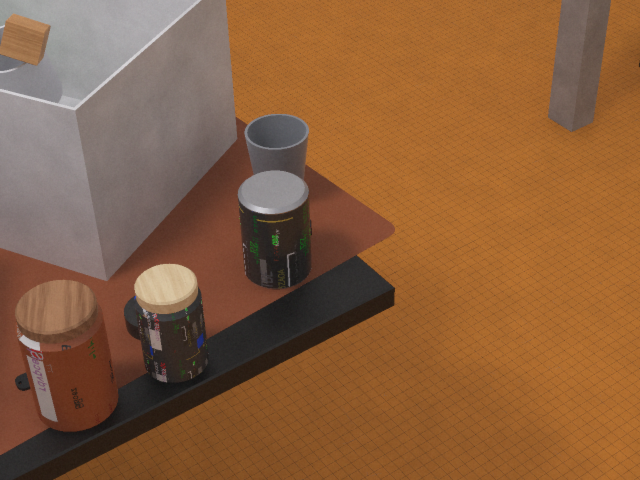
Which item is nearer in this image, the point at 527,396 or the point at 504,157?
the point at 527,396

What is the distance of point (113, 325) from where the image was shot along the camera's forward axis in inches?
47.26

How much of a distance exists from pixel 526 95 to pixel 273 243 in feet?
5.207

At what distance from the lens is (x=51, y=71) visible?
137.4cm

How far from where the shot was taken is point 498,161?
8.043ft

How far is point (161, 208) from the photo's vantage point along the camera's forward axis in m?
1.327

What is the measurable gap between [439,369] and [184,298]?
980 millimetres

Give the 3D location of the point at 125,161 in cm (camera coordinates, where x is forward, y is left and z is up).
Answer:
(122.7, 20.8, 8.4)

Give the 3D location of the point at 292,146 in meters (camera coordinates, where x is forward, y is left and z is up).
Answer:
(1.284, 0.031, 0.104)

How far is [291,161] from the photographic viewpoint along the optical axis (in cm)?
129.8

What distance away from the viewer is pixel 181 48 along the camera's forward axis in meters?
1.276

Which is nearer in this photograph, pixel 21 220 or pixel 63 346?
pixel 63 346

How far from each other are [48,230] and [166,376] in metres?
0.240

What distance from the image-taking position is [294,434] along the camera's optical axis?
187.2cm

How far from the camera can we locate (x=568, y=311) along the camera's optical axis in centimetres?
208.3

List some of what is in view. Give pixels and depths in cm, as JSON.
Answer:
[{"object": "block", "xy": [24, 39], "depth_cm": 129.0}, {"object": "can", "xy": [275, 229], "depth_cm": 118.1}]

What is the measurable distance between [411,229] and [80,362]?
1.315m

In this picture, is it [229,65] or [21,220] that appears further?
[229,65]
